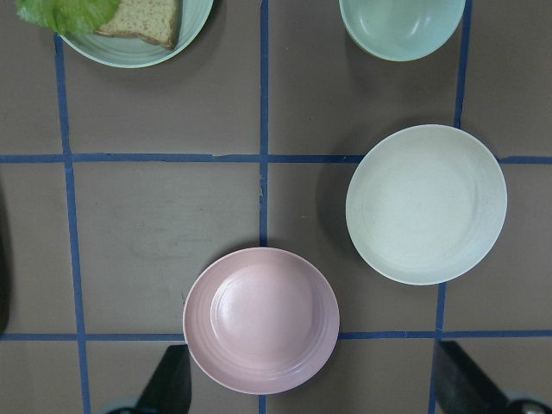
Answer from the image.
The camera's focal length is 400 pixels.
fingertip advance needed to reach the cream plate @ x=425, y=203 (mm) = 360
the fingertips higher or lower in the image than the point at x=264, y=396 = higher
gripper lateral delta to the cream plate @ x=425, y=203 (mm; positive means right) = +174
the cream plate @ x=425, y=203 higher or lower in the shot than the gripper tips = higher
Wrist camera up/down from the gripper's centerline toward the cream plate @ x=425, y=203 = up
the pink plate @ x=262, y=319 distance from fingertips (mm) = 390
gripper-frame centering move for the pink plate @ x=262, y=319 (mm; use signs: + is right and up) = -36, -134
